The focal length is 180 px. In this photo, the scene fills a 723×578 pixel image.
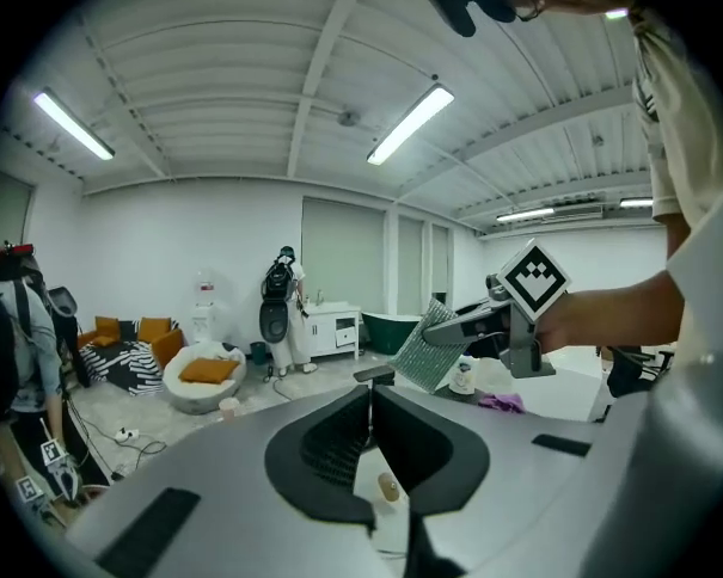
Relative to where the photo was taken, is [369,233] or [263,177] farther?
[369,233]

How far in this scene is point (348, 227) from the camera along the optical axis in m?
3.120

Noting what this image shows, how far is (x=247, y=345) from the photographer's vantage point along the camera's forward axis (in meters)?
2.354

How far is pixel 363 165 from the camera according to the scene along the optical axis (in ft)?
7.894

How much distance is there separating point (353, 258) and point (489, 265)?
3.871m

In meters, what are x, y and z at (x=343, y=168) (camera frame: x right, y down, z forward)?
(-0.284, -1.857, 2.497)

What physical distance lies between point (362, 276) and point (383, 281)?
44.7 cm

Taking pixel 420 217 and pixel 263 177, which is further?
pixel 420 217

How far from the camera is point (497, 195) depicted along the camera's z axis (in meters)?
2.731

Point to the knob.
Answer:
(391, 491)

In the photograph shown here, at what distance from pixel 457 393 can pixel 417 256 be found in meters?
3.455

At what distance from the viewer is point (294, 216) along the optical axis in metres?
2.652

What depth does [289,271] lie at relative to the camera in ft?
6.257

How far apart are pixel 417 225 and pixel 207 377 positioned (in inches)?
167.09

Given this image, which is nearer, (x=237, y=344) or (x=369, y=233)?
(x=237, y=344)

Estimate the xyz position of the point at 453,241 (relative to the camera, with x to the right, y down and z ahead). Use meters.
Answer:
(2.199, -1.149, 3.972)

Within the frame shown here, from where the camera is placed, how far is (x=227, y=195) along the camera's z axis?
217.1 centimetres

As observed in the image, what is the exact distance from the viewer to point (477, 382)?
181.8 centimetres
